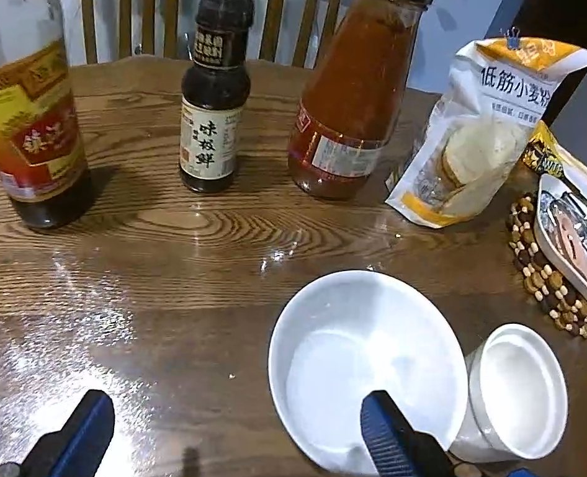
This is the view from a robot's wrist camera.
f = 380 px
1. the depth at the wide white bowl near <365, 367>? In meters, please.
Roughly 0.225 meters.
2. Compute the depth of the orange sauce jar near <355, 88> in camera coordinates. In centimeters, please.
Depth: 23.6 centimeters.
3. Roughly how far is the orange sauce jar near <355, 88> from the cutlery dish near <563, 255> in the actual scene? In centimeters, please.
~25.4 centimeters
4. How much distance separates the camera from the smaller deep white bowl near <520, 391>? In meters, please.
Roughly 0.212 meters from the viewpoint.
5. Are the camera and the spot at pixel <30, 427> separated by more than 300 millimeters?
no
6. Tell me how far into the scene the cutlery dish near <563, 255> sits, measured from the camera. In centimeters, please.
30.3 centimeters from the camera.
